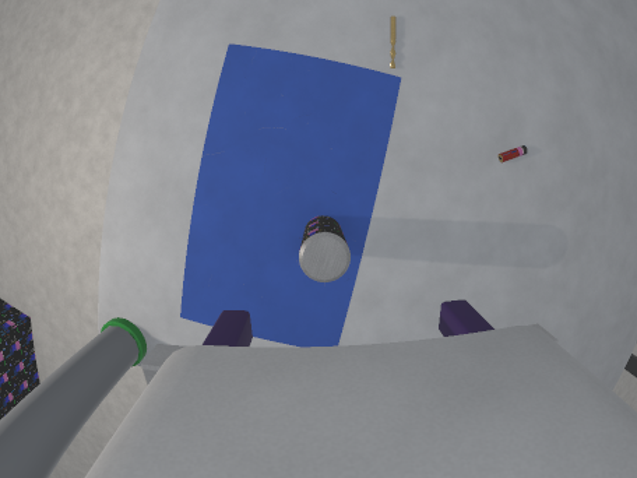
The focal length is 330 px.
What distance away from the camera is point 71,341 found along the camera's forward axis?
1250 mm

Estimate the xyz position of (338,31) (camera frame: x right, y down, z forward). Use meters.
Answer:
(0.029, -0.293, 0.409)

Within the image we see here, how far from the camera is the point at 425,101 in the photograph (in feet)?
1.409

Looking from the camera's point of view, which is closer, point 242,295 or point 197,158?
point 197,158

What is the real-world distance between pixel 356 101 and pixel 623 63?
0.584 meters

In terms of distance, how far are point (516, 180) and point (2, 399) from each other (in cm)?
214.1

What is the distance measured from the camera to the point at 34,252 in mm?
1161

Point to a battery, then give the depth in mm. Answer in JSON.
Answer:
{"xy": [513, 154], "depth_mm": 430}

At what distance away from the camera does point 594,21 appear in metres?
0.386

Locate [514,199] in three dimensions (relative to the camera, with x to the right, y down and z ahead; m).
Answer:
(0.307, -0.058, 0.458)

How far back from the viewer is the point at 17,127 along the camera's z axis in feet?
3.421

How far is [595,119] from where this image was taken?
0.427 meters

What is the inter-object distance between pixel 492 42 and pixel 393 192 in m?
0.295

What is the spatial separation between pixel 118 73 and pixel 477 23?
1.233 metres

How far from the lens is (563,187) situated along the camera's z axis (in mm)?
453

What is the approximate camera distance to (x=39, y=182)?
1097mm

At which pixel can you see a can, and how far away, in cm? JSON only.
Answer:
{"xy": [324, 250], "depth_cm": 33.5}
